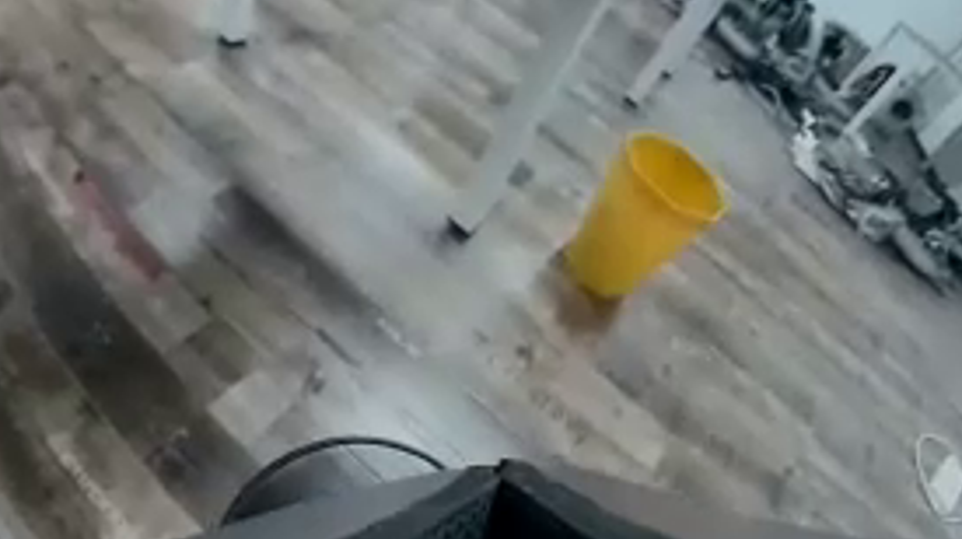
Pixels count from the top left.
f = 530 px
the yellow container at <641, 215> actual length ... 36.2 cm.
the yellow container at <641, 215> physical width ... 20.4 cm.
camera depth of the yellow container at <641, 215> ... 92.6 cm.
